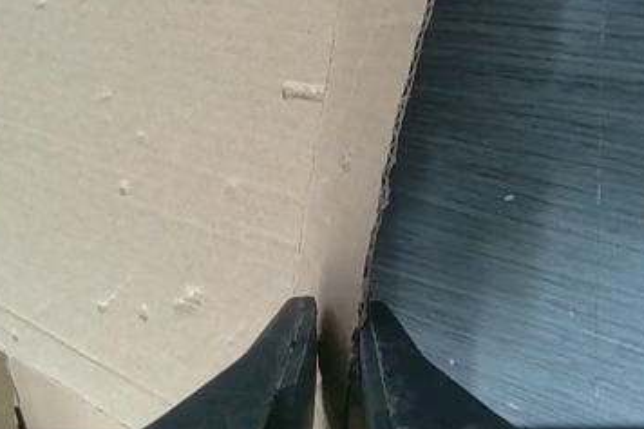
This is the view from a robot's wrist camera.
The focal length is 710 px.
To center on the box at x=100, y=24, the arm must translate left.
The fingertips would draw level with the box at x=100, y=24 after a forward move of 10.0 cm.
